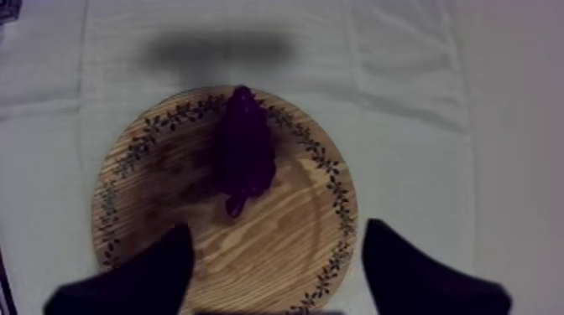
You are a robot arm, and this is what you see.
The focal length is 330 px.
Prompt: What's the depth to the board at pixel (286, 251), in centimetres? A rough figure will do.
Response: 37 centimetres from the camera.

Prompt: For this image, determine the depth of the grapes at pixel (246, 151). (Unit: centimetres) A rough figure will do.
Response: Its depth is about 31 centimetres.

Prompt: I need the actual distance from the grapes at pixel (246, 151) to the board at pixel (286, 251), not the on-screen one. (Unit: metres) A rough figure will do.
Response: About 0.13 metres, straight-line.

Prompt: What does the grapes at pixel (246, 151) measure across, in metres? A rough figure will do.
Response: About 0.06 metres, judging by the image.

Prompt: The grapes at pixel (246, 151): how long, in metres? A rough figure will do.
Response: Estimated 0.11 metres.

